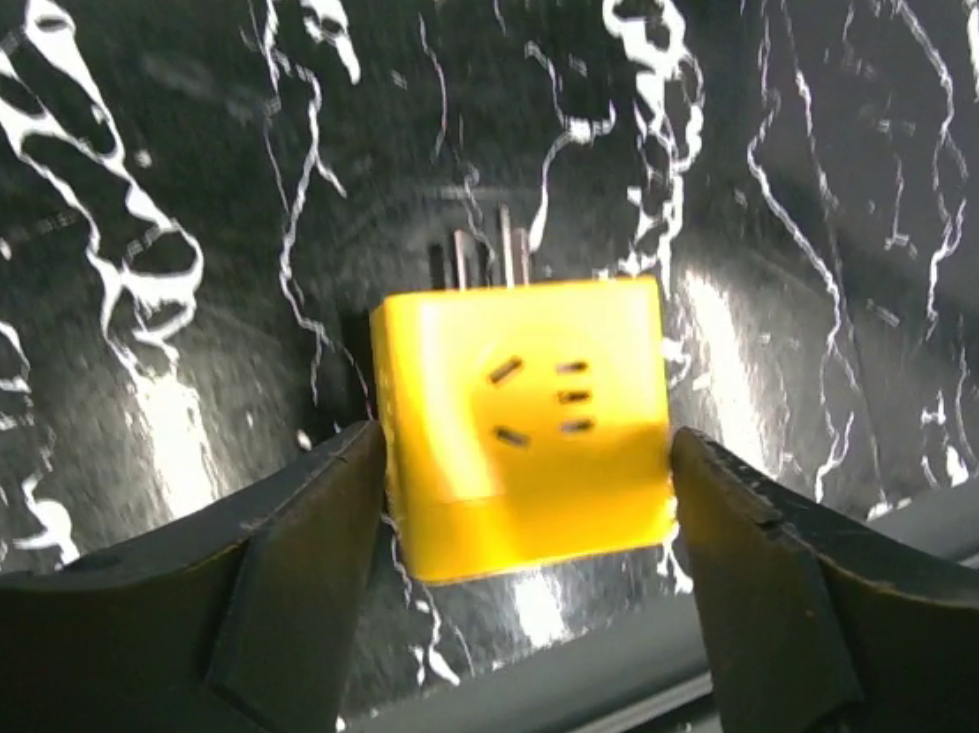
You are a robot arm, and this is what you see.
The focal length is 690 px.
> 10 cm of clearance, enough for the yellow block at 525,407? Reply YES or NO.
YES.
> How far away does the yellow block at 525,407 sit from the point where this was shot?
From where the picture was taken, the yellow block at 525,407 is about 5.7 in away.
